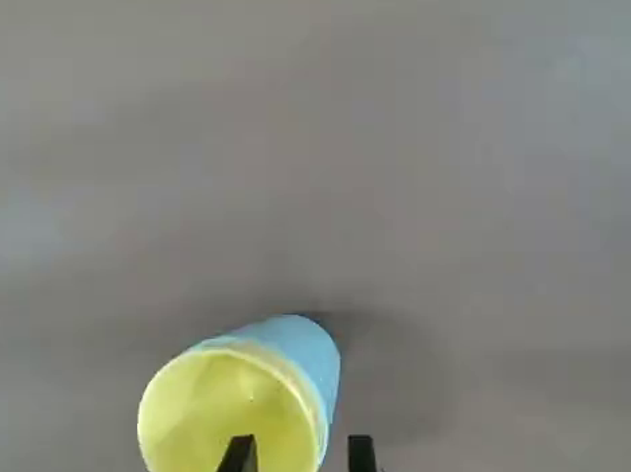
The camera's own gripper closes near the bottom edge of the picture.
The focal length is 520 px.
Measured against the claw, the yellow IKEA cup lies left.
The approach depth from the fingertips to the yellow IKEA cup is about 7.4 cm.
